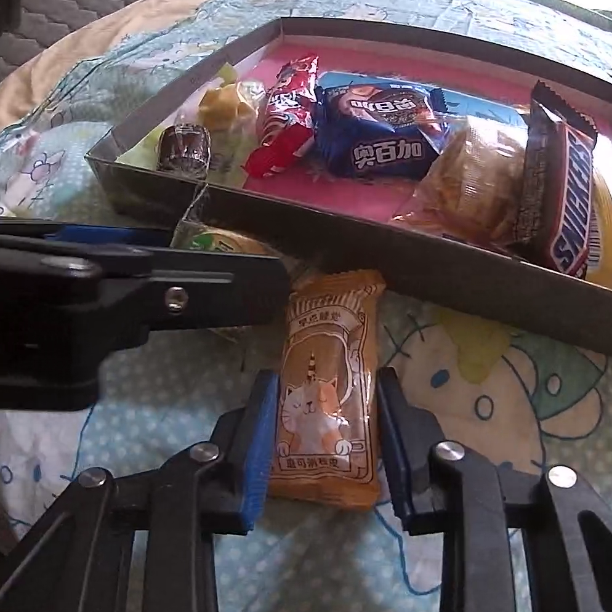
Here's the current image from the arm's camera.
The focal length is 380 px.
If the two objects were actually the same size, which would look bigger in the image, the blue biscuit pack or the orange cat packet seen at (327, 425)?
the orange cat packet
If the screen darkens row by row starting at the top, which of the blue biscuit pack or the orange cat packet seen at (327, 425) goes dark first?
the blue biscuit pack
